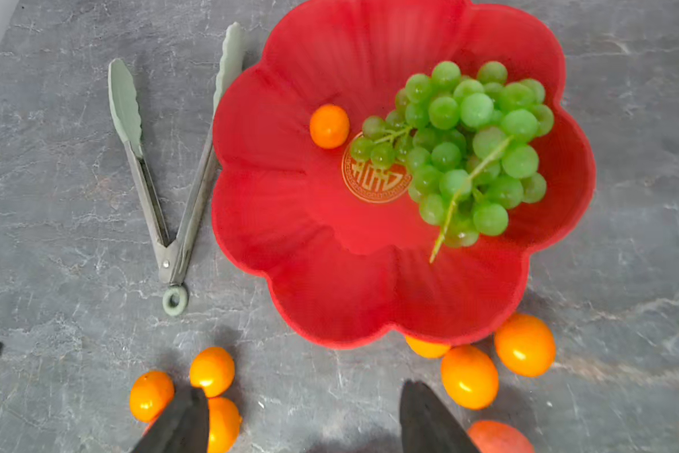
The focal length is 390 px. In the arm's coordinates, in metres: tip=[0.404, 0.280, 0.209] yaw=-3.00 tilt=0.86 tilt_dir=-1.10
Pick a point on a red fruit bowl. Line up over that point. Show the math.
Red fruit bowl: pixel (365, 31)
Spot straight below the gripper: (396, 351)
Error right in the image ≈ -0.003 m
Error up in the image ≈ 0.230 m
Image right, in the arm's axes = (cos(yaw), sin(yaw)) = (cos(-3.00), sin(-3.00)) = (-0.990, -0.141)
Image up, in the arm's axes = (-sin(yaw), cos(yaw)) = (0.141, -0.990)
Move = error right * image right + error up * image up = -0.003 * (-0.990, -0.141) + 0.230 * (0.141, -0.990) = (0.035, -0.227) m
Target = tip + move = (0.404, 0.280) + (0.035, -0.227) = (0.439, 0.053) m
Distance to move = sqrt(0.035^2 + (-0.227)^2) = 0.230 m
Lined up to begin with (within 0.02 m)? 0.230 >= 0.02, so no
